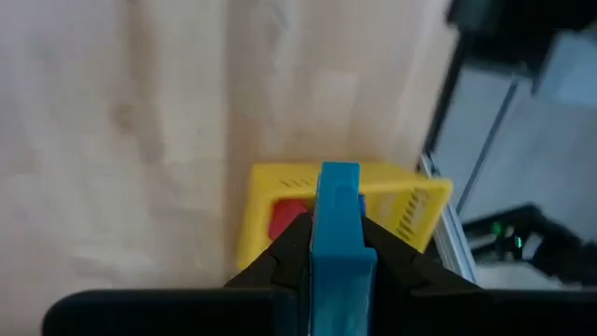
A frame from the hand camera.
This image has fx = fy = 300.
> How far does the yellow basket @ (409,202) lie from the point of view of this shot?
Around 24.1 cm
